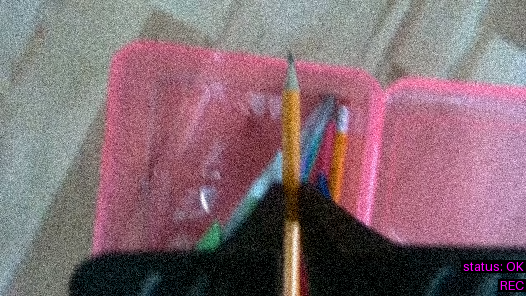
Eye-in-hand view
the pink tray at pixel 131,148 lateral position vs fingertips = left: 9 cm
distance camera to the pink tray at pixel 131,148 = 15 cm
